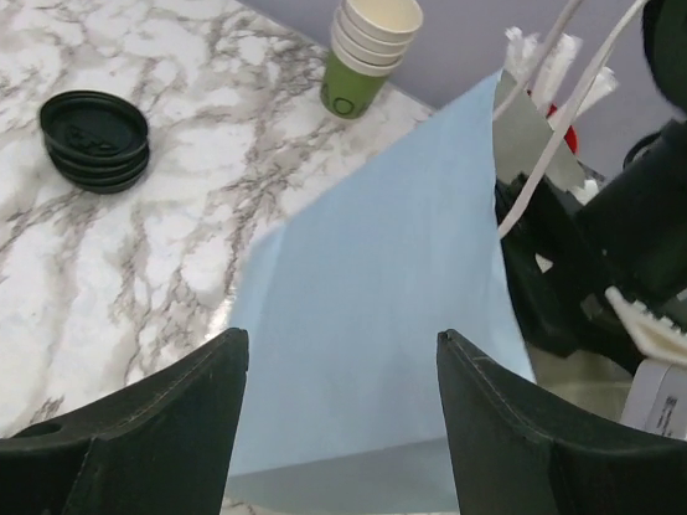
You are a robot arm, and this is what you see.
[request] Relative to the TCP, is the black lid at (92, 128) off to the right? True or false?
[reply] False
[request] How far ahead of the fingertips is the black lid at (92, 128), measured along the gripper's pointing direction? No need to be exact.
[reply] About 328 millimetres
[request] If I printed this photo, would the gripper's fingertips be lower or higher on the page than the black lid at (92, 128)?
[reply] Lower
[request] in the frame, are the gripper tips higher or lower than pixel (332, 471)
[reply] Higher
